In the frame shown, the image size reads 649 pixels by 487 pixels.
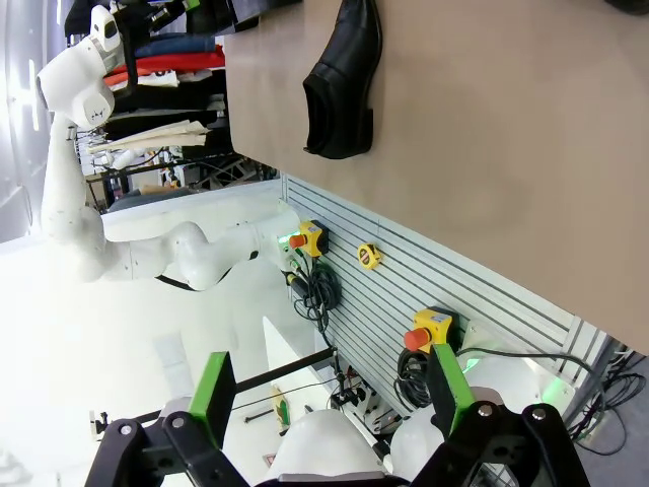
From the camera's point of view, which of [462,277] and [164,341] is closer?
[462,277]

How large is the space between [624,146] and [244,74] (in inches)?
36.92

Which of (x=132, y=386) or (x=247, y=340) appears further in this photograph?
(x=247, y=340)

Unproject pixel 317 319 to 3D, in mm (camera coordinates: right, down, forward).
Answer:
(-22, 216, 1141)

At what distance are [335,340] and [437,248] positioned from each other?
0.603 m

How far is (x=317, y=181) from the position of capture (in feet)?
2.424

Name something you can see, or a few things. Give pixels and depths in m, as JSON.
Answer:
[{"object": "shoe", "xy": [345, 76], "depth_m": 0.471}]

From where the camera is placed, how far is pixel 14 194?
309.0 centimetres

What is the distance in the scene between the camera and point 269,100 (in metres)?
0.843

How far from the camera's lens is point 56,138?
1.876 ft

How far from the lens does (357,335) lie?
3.401 feet

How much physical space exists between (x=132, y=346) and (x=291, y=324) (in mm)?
833

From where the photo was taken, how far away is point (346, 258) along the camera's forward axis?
0.990 meters

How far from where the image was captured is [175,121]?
1.913 metres

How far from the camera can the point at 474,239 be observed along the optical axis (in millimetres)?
433

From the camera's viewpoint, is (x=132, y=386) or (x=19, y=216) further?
(x=19, y=216)

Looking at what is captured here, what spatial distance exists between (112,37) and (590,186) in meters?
0.715

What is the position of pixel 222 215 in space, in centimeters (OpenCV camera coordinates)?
(-61.1, -20.8, 212.9)
